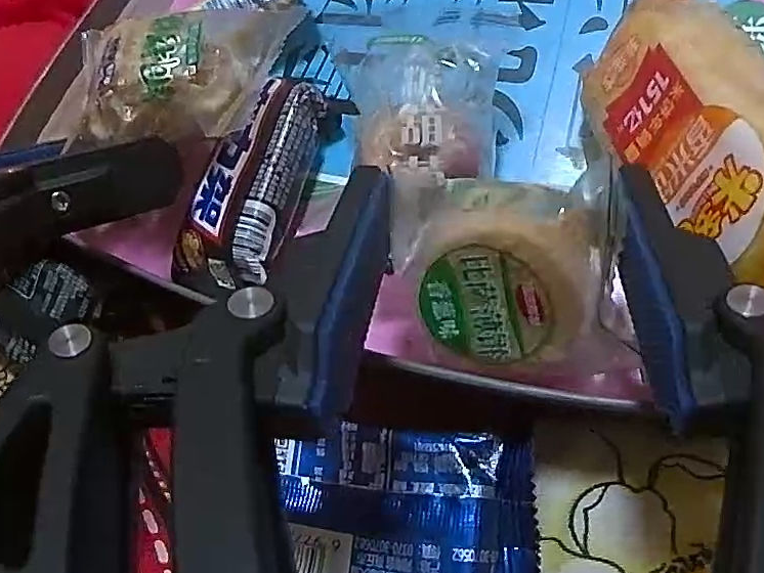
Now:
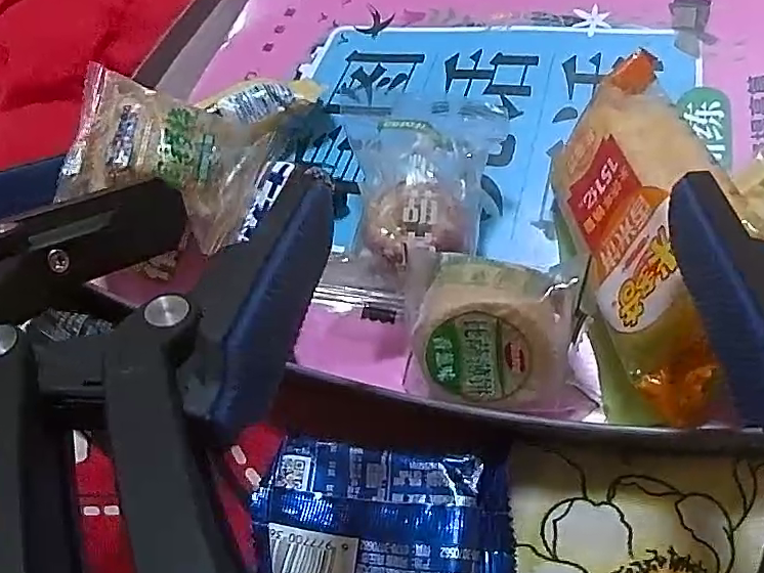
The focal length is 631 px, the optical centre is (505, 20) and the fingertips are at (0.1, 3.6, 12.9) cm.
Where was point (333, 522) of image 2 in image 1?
[322, 513]
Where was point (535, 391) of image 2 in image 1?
[561, 348]
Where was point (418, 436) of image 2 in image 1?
[421, 410]
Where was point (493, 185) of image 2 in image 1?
[510, 103]
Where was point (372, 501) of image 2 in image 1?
[369, 490]
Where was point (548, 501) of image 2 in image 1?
[578, 487]
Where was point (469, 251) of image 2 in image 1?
[483, 177]
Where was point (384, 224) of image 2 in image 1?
[381, 147]
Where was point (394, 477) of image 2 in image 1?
[396, 460]
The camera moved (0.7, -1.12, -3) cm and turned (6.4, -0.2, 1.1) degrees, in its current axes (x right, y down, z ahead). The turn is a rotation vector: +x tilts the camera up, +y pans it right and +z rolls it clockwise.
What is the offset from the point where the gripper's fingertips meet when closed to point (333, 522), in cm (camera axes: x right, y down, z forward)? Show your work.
Same point in image 1: (322, 513)
Lens distortion: too large to triangulate
Estimated depth ~ 11.3 cm
Right of the camera ~ -4.2 cm
Down from the camera ~ 12.3 cm
Offset = (right, down, depth) - fingertips = (-4.2, 12.3, 11.3) - (0.1, 3.6, 12.9) = (-4.3, 8.7, -1.6) cm
Would the fingertips close on that exact spot? no
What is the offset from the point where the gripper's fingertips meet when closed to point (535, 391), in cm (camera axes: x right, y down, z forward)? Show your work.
Same point in image 1: (561, 348)
Lens distortion: too large to triangulate
Estimated depth ~ 13.5 cm
Right of the camera ~ 0.7 cm
Down from the camera ~ 9.1 cm
Offset = (right, down, depth) - fingertips = (0.7, 9.1, 13.5) - (0.1, 3.6, 12.9) = (0.6, 5.5, 0.6) cm
Would the fingertips close on that exact spot? no
